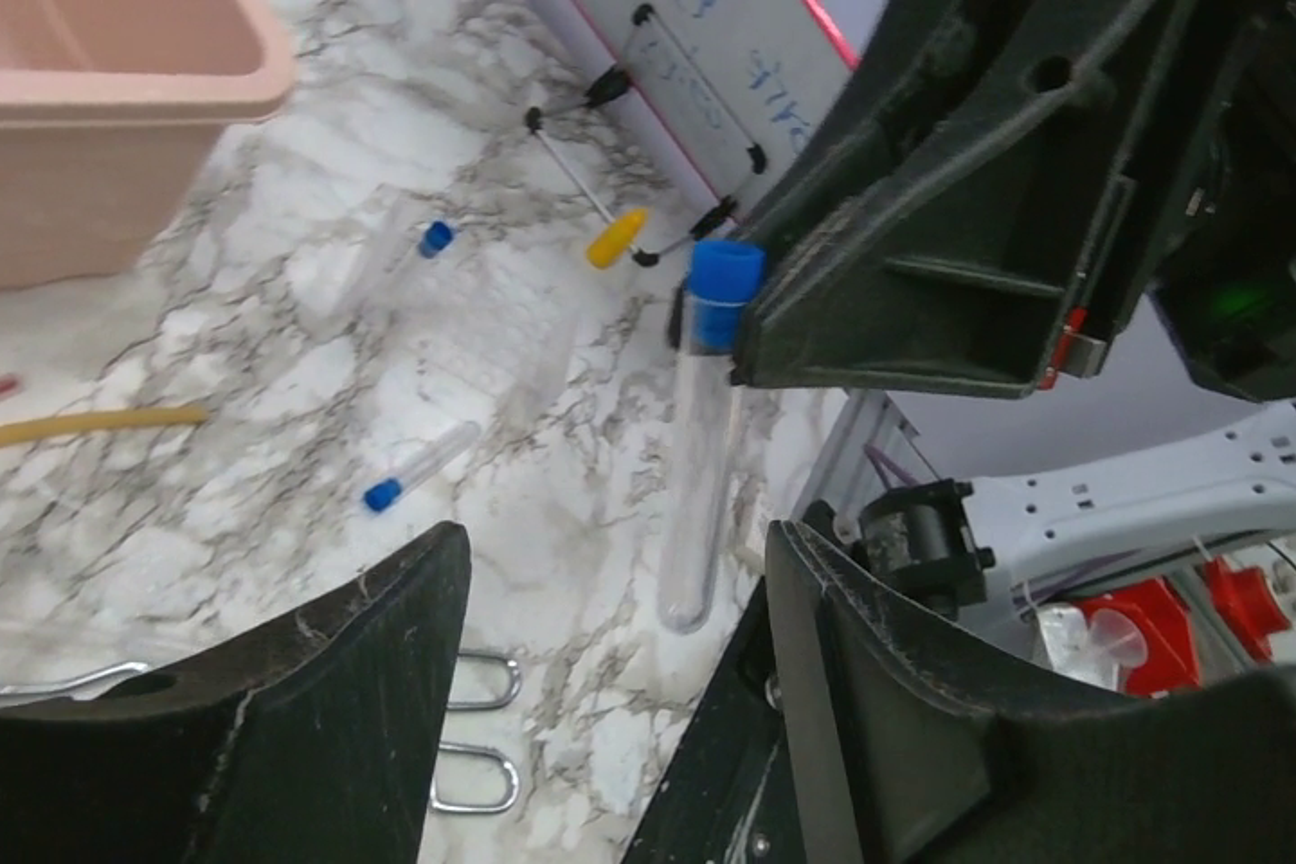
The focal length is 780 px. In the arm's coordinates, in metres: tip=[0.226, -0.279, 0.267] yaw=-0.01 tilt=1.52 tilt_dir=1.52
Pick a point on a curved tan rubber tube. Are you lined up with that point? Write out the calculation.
Curved tan rubber tube: pixel (18, 432)
Spot straight below the gripper: (242, 783)
Offset right in the image ≈ -0.121 m
Offset up in the image ≈ 0.114 m
Image right, in the arm's axes = (cos(yaw), sin(yaw)) = (cos(-0.01), sin(-0.01)) = (1.000, -0.010)
Image up, in the arm's axes = (-sin(yaw), cos(yaw)) = (0.010, 1.000)
Move = offset right × image right + offset up × image up = -0.121 × (1.000, -0.010) + 0.114 × (0.010, 1.000) = (-0.120, 0.115) m
Target = tip + move = (0.226, -0.279) + (-0.120, 0.115) = (0.106, -0.164) m
Distance to move = √((-0.120)² + 0.115²) = 0.166 m
Lined up (within 0.02 m)? 0.166 ≥ 0.02, so no
